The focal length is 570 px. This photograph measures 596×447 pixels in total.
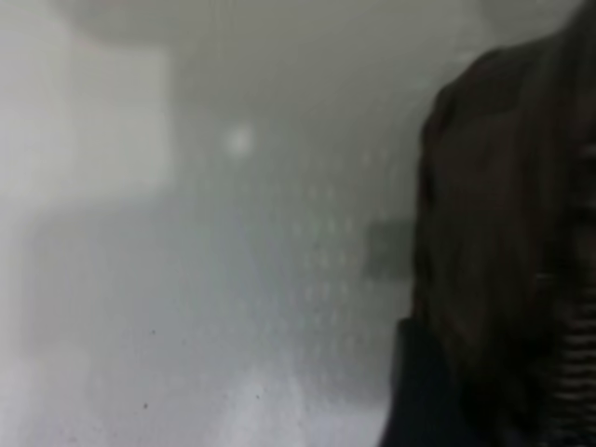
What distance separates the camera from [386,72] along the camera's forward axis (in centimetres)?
15.6

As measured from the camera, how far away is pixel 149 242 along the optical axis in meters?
0.158

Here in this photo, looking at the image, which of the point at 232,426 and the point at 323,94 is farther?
the point at 232,426

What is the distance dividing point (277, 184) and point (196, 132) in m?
0.026

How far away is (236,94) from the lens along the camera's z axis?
0.152 m

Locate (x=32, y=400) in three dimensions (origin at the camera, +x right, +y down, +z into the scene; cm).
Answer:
(-7.8, 4.9, 16.5)

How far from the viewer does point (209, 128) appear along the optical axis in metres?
0.153

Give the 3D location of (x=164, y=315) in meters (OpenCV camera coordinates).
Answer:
(-0.040, 0.025, 0.165)

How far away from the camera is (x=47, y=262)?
15.6 centimetres

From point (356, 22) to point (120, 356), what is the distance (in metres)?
0.114

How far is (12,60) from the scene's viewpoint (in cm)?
14.1

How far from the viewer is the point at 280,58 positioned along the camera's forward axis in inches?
5.94

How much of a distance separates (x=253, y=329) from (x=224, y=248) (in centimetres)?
2.6

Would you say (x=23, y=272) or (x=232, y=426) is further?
(x=232, y=426)

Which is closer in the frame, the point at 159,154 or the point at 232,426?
the point at 159,154

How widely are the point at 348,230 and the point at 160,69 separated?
6.7 centimetres

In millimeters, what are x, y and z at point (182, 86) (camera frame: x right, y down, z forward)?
(-32, -38, 149)

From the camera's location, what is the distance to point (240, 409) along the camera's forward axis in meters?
0.175

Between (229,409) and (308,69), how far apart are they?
0.103 meters

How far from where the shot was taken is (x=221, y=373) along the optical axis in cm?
17.1
